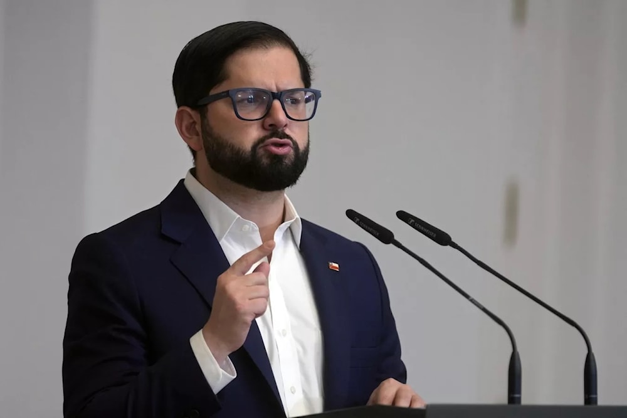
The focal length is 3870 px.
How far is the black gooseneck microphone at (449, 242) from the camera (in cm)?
514.3
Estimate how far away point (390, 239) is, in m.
5.121
